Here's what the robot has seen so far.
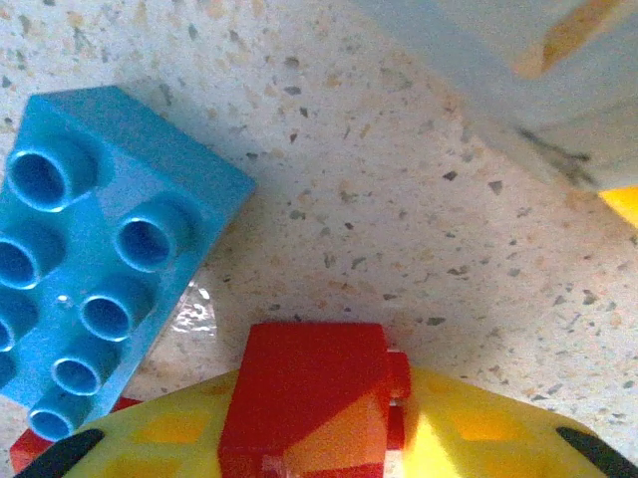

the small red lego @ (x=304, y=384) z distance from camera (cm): 7.0
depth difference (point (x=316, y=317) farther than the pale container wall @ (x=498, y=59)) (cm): 2.5
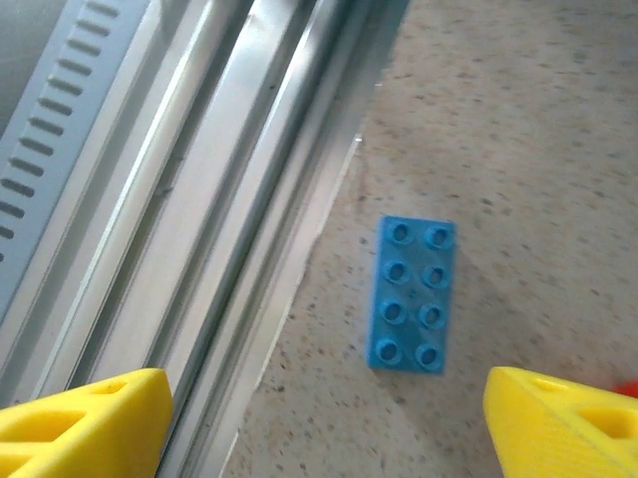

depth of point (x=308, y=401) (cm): 17.6
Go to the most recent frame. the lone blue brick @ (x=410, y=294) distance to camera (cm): 16.1
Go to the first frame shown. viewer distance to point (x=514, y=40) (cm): 6.0
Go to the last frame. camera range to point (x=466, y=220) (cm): 18.3
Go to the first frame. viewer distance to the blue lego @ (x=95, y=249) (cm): 6.1
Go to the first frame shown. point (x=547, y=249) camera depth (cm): 7.5
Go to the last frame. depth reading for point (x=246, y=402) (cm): 17.7
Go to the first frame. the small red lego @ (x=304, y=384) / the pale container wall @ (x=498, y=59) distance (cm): 6.4
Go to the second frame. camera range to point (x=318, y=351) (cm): 17.8
